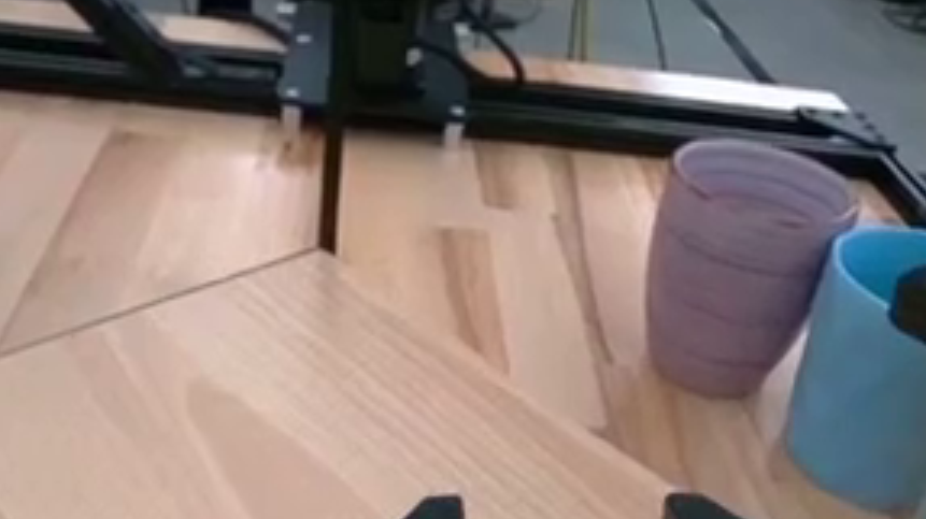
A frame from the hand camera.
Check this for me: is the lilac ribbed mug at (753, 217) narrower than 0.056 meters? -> no
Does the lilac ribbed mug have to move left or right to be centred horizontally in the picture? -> left
